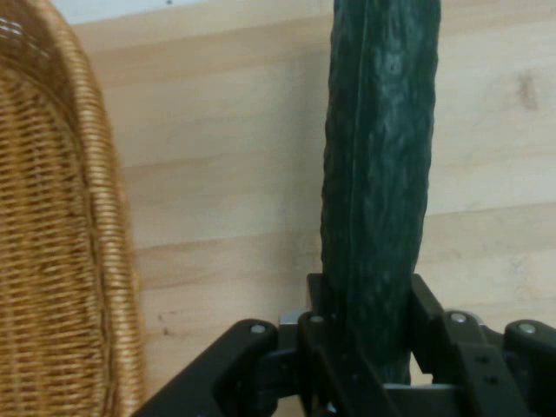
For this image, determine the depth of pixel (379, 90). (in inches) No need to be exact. 6 in
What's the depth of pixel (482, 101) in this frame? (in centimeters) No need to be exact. 28 cm
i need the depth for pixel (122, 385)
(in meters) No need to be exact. 0.21 m
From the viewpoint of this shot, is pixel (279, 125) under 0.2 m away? no
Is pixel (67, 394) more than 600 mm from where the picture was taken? no
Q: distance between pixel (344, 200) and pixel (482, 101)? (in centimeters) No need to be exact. 16 cm
